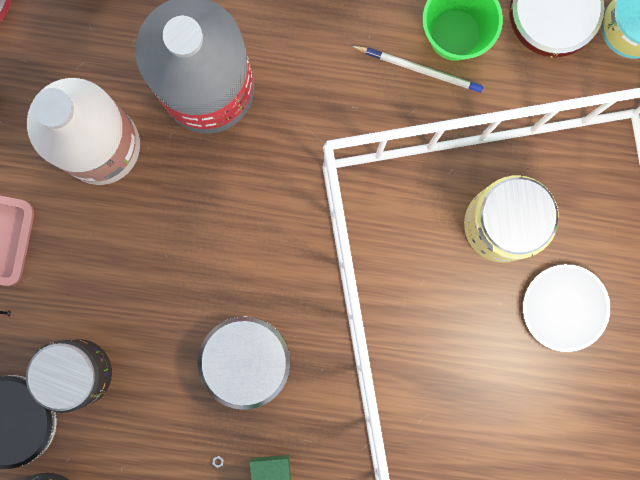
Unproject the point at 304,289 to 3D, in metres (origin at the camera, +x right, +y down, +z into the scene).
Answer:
(-0.015, 0.046, 1.665)

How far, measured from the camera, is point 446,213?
1669 millimetres

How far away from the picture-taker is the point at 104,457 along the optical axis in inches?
65.30

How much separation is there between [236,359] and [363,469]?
0.160 meters

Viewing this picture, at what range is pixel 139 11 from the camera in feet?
5.500

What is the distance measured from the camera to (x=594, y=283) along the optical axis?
1.646 m

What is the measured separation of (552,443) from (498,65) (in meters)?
0.358

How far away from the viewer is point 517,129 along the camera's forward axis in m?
1.664

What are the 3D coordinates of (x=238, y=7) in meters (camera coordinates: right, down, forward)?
(-0.077, -0.219, 1.677)

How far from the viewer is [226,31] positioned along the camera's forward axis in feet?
4.663

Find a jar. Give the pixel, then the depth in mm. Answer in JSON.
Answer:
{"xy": [68, 375], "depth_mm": 1535}

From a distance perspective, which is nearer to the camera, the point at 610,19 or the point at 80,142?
the point at 80,142

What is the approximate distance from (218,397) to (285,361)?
0.228ft

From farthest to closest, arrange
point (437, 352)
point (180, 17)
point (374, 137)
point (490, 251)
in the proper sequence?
point (437, 352) → point (490, 251) → point (374, 137) → point (180, 17)

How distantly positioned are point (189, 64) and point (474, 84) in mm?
369

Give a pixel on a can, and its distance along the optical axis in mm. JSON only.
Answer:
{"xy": [244, 362], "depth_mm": 1628}

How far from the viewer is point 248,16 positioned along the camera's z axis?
167.6cm

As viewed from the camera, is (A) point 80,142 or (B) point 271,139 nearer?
(A) point 80,142

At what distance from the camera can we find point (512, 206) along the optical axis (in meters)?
1.524
